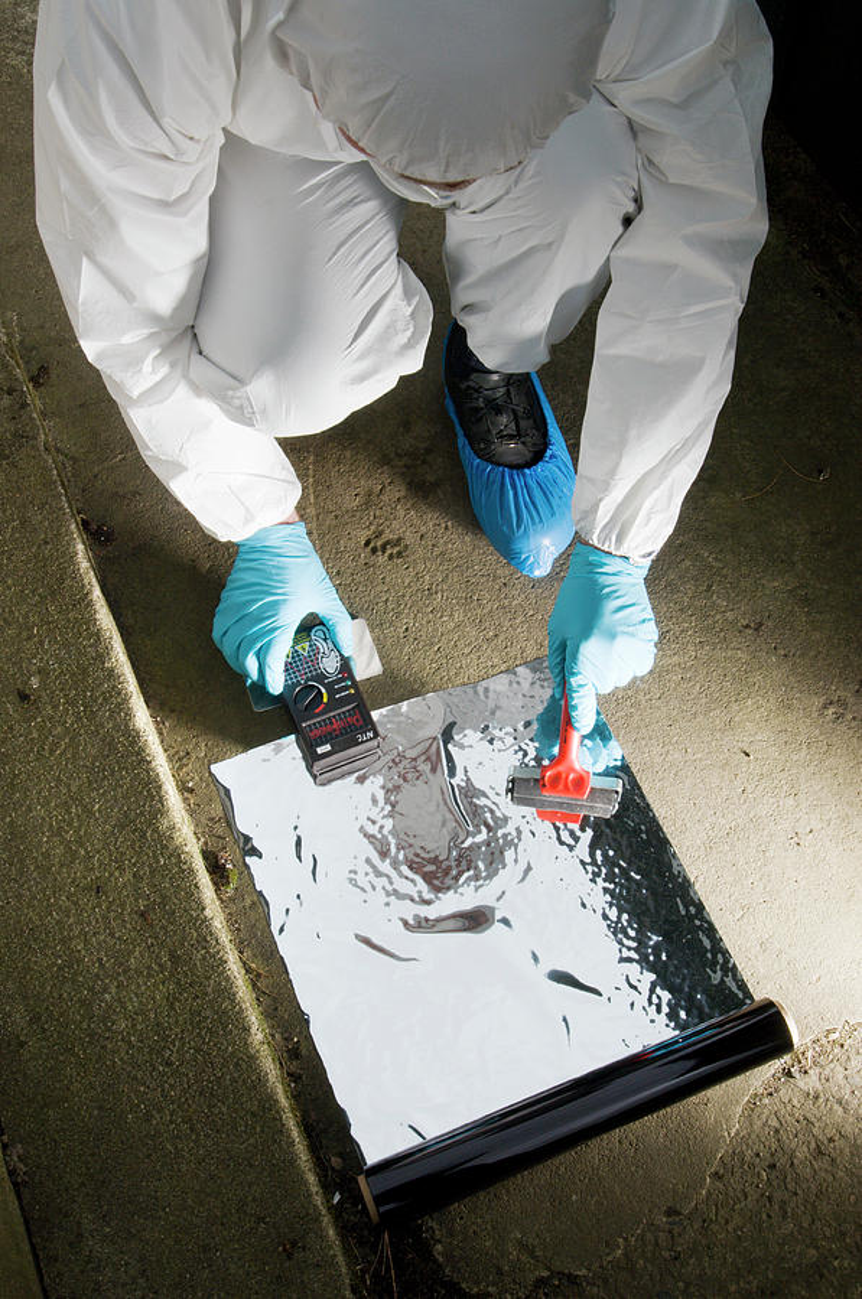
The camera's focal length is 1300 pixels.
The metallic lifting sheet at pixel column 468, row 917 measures 0.354 metres across.
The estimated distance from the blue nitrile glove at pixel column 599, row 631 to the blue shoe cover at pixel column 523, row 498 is 0.138 metres.
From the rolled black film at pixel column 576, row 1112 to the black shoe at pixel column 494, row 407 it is 0.531 metres.
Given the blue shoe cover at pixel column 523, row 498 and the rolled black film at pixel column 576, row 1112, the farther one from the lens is the blue shoe cover.
